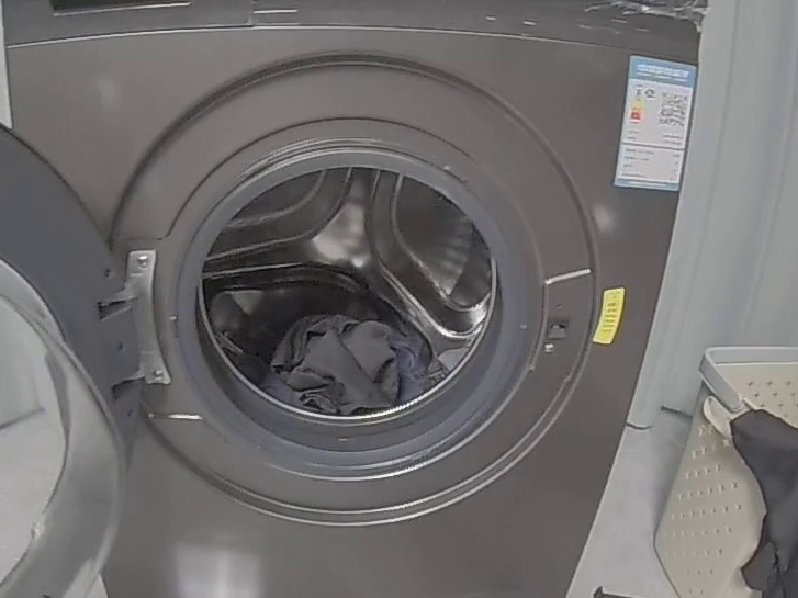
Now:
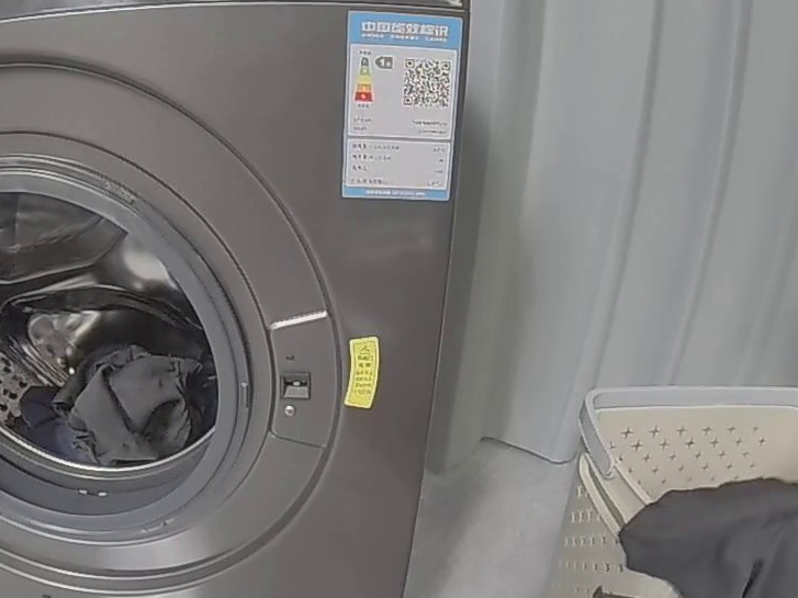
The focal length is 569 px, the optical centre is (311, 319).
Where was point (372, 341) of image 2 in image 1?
[620, 292]
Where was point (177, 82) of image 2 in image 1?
[512, 93]
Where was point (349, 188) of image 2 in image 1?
[619, 178]
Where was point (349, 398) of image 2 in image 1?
[596, 337]
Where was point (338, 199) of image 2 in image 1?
[611, 186]
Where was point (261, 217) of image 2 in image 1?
[554, 197]
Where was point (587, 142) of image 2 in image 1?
hidden
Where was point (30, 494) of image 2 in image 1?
[281, 440]
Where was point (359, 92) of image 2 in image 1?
[633, 113]
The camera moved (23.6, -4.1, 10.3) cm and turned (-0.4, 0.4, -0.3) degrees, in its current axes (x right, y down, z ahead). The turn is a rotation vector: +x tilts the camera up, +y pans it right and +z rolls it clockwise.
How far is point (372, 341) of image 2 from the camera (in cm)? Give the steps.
In image 1: (620, 292)
Lens distortion: too large to triangulate
Depth ≈ 38.0 cm
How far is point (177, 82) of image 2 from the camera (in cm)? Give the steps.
In image 1: (512, 93)
Lens distortion: too large to triangulate
Depth ≈ 31.6 cm
